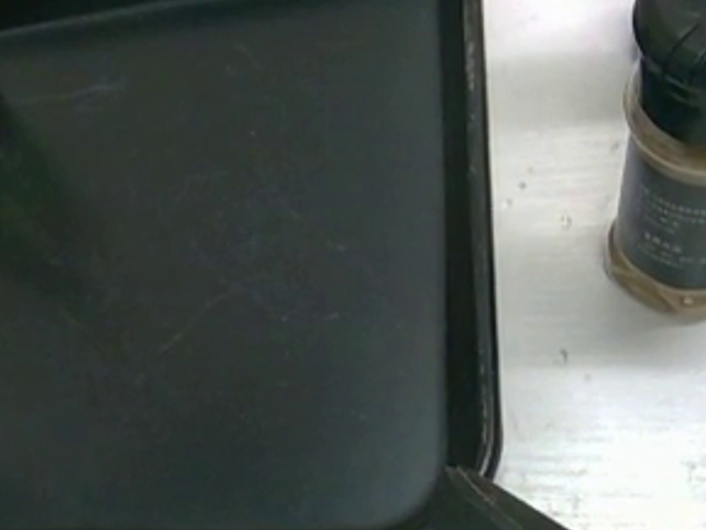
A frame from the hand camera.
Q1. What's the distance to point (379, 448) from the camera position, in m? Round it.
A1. Roughly 0.28 meters.

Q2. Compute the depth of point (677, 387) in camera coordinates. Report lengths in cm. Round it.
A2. Roughly 28 centimeters.

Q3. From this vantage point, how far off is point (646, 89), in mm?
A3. Roughly 220 millimeters.

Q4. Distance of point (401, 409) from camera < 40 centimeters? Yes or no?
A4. Yes.

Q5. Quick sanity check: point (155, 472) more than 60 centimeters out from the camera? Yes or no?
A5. No.

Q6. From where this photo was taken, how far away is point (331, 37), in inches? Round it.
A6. Roughly 14 inches.

